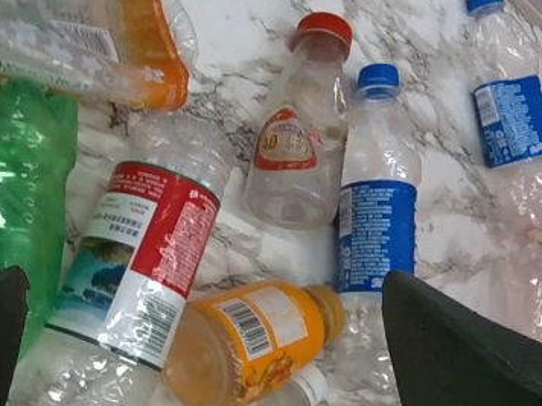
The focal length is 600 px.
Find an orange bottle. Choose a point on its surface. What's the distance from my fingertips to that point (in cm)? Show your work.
Where the fingertips would meet: at (203, 283), depth ≈ 14.9 cm
Orange bottle: at (244, 338), depth ≈ 30.2 cm
Forward = object depth - fingertip depth = 30.2 - 14.9 = 15.3 cm
Right of the fingertips ≈ 1.4 cm
Down from the fingertips ≈ 4.7 cm
Distance = √(forward² + right² + down²) = √(15.3² + 1.4² + 4.7²) = 16.1 cm
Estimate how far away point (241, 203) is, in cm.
39.3
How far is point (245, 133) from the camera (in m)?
0.401
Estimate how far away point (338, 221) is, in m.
0.442
